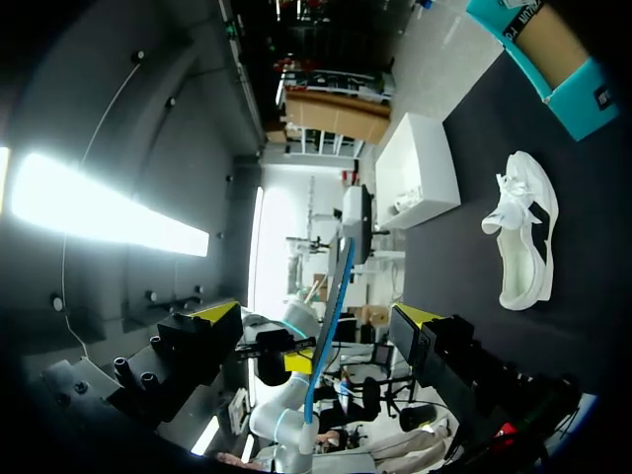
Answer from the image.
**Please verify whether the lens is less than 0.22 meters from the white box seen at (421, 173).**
no

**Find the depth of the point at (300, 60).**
Roughly 2.69 meters from the viewpoint.

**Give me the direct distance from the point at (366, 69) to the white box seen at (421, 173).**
approx 3.66 meters

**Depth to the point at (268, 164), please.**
Depth: 5.25 meters.

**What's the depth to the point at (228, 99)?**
Around 3.19 meters.

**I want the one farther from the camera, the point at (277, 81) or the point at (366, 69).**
The point at (277, 81) is the farther one.

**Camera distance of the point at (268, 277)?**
Looks like 4.91 meters.

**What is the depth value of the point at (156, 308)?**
2.24 meters or so.

